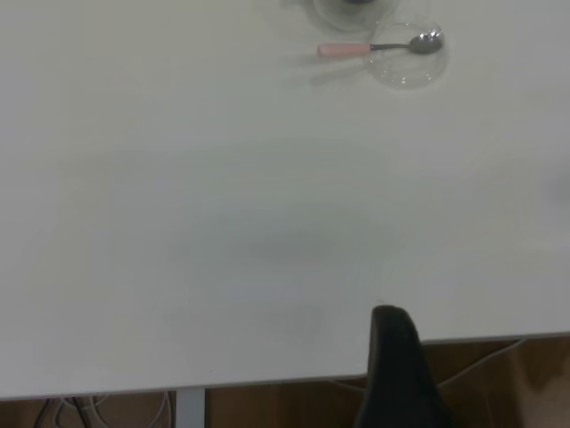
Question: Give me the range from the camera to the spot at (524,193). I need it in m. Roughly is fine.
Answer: I'd estimate 0.51 m.

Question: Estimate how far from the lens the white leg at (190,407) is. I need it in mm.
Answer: Approximately 1172 mm.

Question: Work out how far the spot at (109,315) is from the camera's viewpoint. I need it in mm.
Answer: Depth: 464 mm.

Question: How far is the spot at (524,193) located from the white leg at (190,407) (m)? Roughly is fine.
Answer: 0.90 m or so.

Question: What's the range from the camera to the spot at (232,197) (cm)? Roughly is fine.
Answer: Depth: 51 cm.

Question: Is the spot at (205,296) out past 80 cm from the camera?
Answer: No

